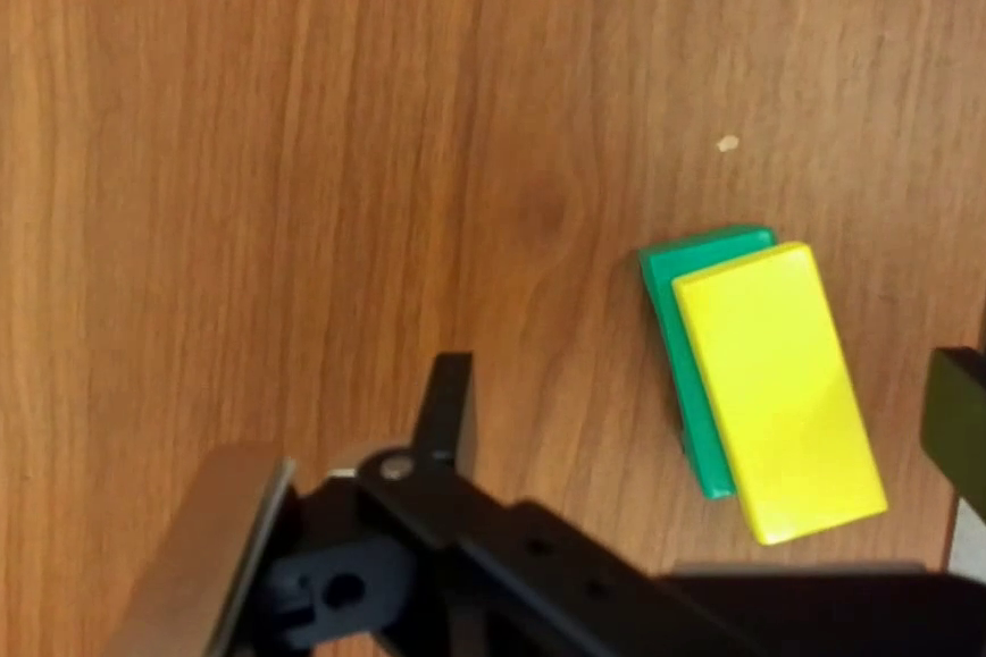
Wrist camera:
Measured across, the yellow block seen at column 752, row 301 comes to 0.03m.
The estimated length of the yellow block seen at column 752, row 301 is 0.06m.
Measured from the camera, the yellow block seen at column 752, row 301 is 0.17m away.
